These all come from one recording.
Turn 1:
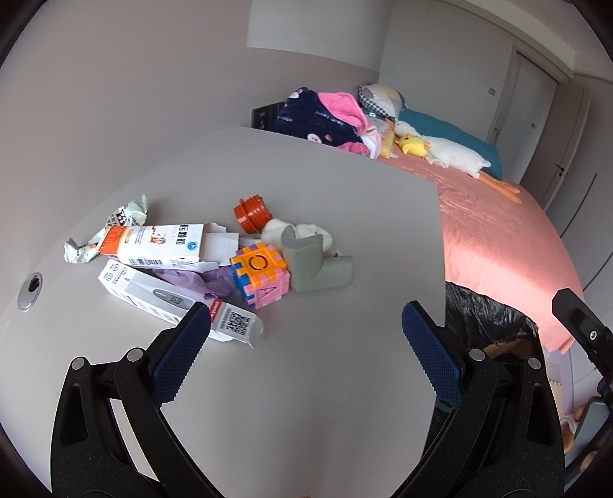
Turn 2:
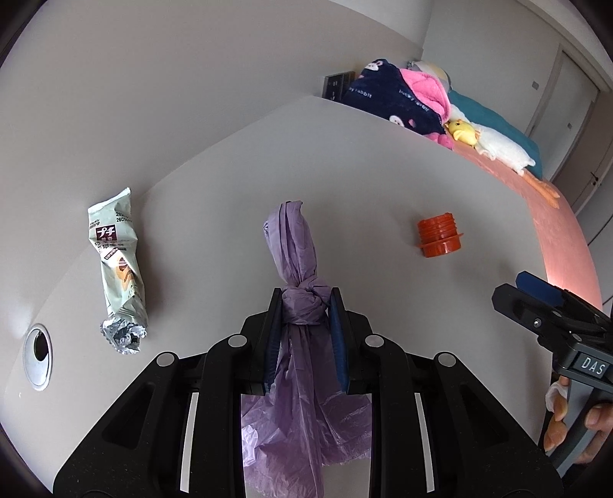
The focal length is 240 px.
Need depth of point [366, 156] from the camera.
287 millimeters
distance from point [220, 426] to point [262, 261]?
139 millimeters
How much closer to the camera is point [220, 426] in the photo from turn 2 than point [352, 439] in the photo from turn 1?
86 millimeters
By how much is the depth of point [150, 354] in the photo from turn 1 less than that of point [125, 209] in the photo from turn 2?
94 millimeters
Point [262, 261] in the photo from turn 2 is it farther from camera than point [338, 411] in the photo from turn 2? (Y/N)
Y
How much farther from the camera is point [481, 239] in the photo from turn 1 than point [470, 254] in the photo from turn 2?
620 millimeters
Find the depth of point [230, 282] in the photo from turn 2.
163 millimeters
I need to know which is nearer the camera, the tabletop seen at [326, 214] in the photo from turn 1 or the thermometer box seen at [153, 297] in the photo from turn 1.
The thermometer box
